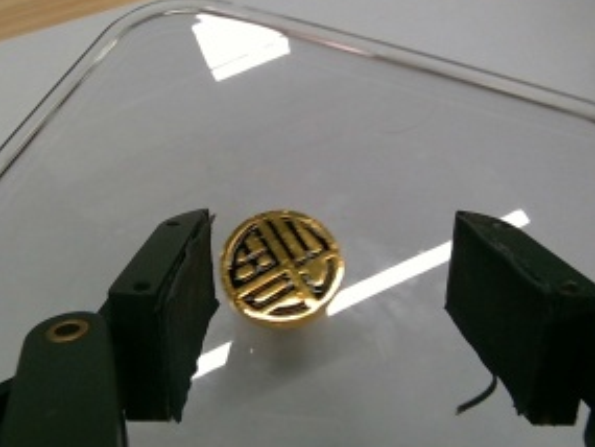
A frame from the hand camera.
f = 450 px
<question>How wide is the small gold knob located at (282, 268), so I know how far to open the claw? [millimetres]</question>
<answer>The small gold knob located at (282, 268): about 33 millimetres.</answer>
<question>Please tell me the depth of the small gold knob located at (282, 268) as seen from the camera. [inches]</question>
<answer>4.9 inches or so.</answer>
